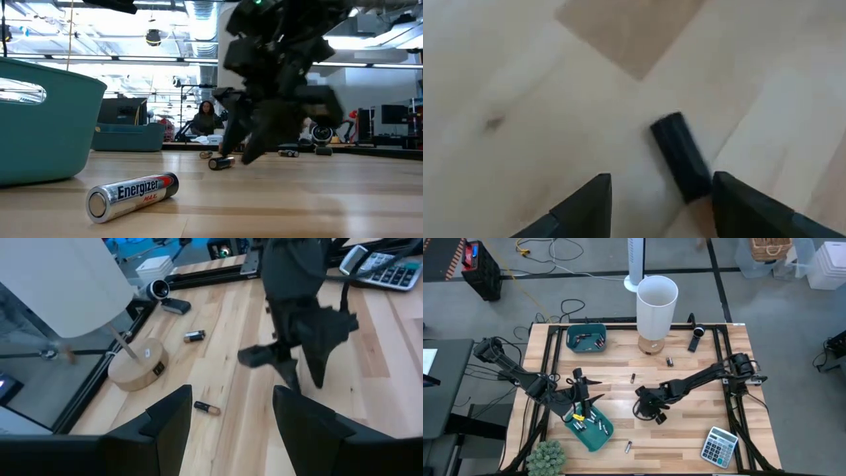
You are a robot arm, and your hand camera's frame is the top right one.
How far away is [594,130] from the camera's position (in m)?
0.12

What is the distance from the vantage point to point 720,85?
137mm

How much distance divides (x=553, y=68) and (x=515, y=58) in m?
0.01

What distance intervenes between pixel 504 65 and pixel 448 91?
0.02 metres

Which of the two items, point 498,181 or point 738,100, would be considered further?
point 738,100

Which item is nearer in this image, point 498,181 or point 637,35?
point 498,181

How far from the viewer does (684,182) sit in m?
0.12

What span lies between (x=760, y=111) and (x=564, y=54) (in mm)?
87

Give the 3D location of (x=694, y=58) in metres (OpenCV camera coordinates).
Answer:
(0.026, -0.027, 0.138)

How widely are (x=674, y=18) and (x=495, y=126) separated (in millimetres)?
89

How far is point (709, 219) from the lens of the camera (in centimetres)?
12.1

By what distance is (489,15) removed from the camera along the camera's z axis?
127 mm

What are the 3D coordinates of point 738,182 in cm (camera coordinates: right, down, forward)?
(3.2, 1.9, 9.4)

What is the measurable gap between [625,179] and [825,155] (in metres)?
0.09

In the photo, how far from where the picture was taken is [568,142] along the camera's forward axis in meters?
0.12

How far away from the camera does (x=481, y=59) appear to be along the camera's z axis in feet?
0.40

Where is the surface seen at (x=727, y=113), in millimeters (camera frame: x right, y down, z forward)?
(40, -2, 134)

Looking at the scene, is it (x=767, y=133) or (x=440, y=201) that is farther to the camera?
(x=767, y=133)

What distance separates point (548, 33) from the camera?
0.13 m

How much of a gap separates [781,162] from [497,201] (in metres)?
0.12

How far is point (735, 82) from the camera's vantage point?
0.14 metres
